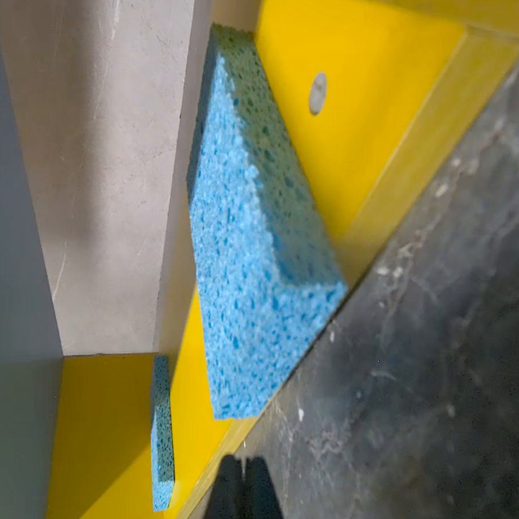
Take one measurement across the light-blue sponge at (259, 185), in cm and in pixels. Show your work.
True size ≈ 11.8 cm
Edges: (241, 32), (283, 382)
Apparent size = √((283 − 241)² + (382 − 32)²) = 353 px
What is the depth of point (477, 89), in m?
0.064
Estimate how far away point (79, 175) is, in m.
0.519
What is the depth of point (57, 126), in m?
0.468
